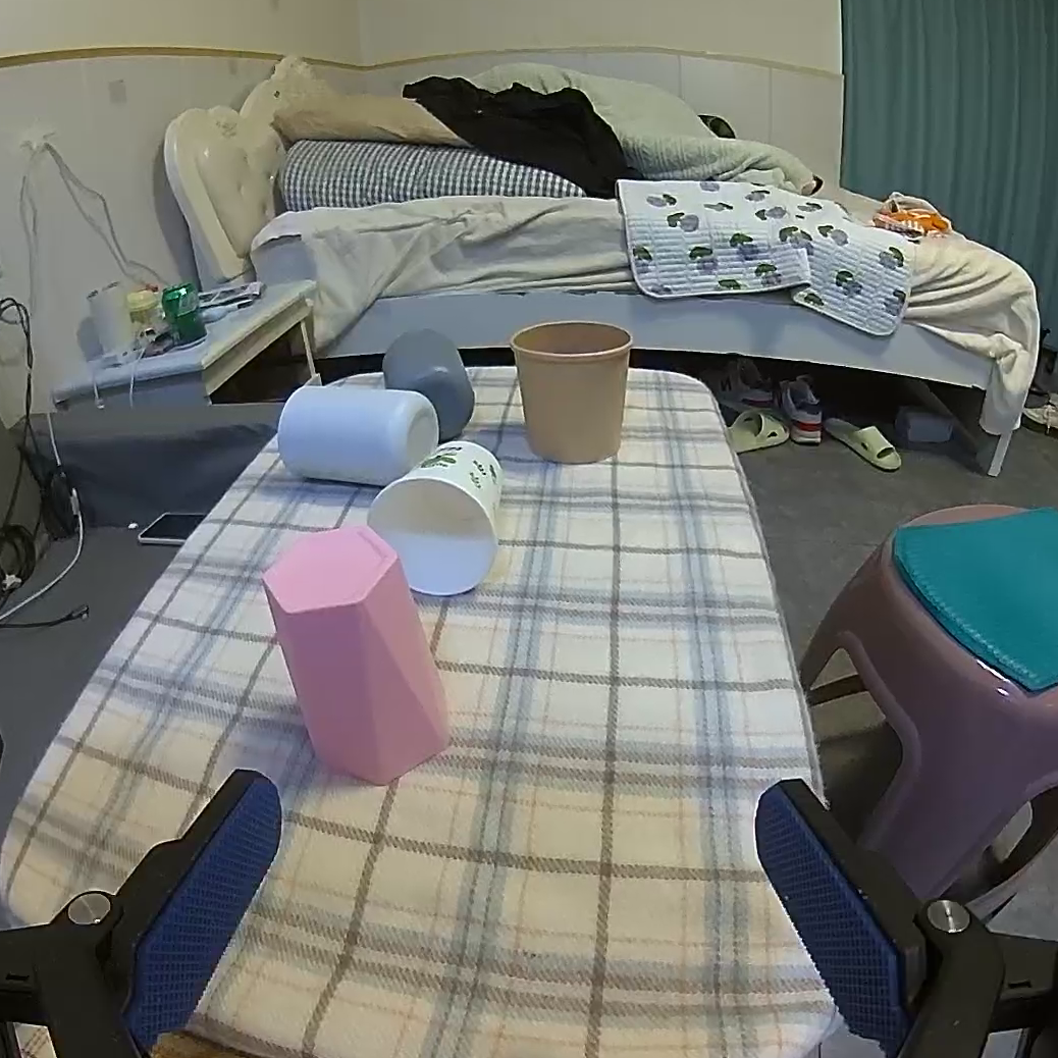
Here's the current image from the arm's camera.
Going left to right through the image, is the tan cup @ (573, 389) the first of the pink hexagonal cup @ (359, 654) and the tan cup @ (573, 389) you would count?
No
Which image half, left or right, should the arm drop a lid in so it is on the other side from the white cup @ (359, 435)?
Right
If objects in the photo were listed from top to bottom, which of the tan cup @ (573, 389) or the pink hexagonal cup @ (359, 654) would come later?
The pink hexagonal cup
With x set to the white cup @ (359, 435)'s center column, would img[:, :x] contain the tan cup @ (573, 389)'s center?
No
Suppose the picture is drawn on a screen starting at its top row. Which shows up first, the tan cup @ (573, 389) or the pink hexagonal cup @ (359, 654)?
The tan cup
